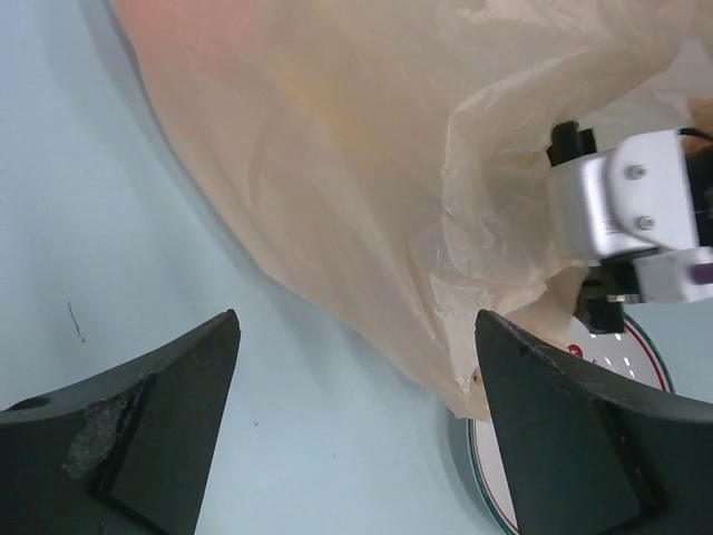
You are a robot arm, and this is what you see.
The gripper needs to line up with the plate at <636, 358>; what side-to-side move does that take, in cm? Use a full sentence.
The off-center distance of the plate at <636, 358> from the gripper centerline is 23.8 centimetres right.
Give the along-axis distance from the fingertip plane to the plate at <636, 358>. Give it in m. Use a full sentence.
Counting only the direction the gripper points, the plate at <636, 358> is ahead of the jaw tips by 0.089 metres.
